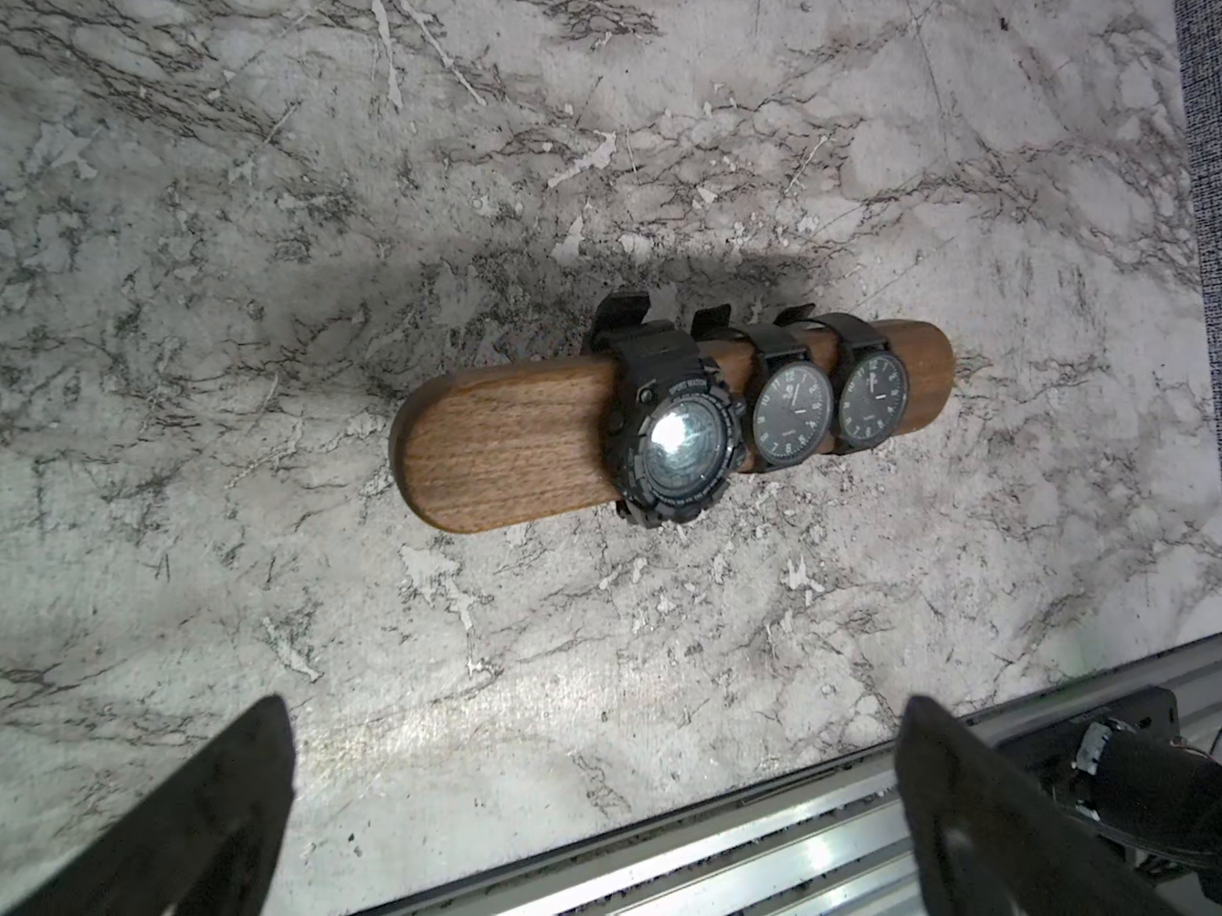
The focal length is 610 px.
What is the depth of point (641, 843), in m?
0.291
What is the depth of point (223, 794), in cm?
7.7
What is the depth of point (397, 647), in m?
0.257
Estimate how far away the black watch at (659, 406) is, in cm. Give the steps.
True size ≈ 4.4 cm
Edges: (608, 414), (733, 395)
Size in pixels = sqrt((733 - 608)^2 + (414 - 395)^2) = 126 px
Depth = focal length * true size / size in pixels = 610 * 4.4 / 126 = 21.3 cm
